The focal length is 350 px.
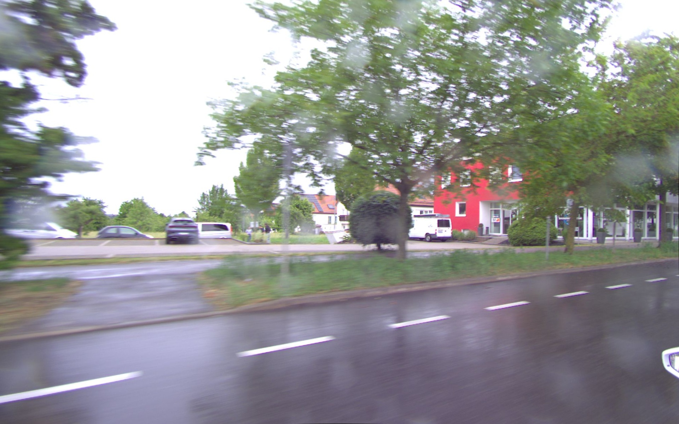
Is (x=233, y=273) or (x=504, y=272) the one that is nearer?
(x=233, y=273)

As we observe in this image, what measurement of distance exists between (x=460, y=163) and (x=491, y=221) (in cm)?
2528

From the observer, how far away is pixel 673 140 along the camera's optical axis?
11.6 metres

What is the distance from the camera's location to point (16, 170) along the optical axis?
5.62 meters

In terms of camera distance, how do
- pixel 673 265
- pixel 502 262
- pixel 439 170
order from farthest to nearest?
1. pixel 673 265
2. pixel 439 170
3. pixel 502 262

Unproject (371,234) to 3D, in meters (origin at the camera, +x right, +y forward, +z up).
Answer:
(1.16, 13.95, -0.76)

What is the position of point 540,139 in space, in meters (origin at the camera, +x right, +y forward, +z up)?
(4.82, 8.47, 1.76)

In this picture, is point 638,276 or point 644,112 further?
point 644,112

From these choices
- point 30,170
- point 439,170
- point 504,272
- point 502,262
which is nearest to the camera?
point 30,170

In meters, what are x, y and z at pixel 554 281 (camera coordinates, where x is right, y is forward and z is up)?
(4.86, 7.96, -1.47)

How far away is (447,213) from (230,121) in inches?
1222

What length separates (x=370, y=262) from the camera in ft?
25.6

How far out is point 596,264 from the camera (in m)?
10.6

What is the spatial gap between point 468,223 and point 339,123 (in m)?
29.5

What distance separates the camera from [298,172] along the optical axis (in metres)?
7.37

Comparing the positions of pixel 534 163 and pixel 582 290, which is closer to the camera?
pixel 582 290

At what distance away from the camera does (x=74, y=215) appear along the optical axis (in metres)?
29.0

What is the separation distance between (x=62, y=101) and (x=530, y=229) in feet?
83.6

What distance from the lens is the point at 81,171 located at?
618cm

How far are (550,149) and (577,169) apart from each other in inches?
56.4

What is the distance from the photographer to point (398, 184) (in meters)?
9.04

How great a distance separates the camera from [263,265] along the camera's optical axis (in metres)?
7.84

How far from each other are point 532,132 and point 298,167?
6591 millimetres
